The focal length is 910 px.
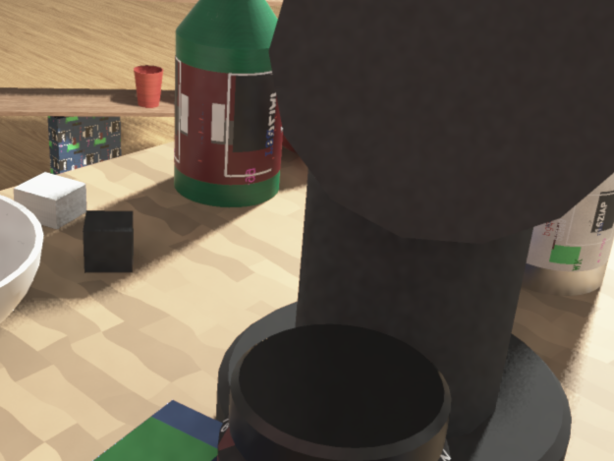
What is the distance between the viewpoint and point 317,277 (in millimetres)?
307

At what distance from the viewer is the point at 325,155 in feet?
0.818

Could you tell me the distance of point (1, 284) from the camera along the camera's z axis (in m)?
0.370

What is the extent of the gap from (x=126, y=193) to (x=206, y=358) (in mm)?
181

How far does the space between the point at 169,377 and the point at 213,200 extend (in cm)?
17.5

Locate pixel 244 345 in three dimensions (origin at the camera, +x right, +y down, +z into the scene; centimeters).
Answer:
(-2.5, 4.5, 36.0)

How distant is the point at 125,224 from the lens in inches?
18.47

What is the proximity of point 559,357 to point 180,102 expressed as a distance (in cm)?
26.1

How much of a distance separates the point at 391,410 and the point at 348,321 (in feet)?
0.279

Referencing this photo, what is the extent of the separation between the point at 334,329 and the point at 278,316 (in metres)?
0.136

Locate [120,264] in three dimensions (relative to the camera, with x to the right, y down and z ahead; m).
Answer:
(-0.096, 0.018, 0.471)

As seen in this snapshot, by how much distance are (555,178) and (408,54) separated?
5.4 cm

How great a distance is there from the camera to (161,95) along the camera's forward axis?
260.3 centimetres

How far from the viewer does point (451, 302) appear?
11.33 inches

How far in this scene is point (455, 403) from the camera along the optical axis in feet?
1.018

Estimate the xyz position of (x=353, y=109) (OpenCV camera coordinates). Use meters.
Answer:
(0.012, -0.032, 0.243)

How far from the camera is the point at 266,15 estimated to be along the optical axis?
1.713 feet

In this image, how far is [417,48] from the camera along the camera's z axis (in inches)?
9.25
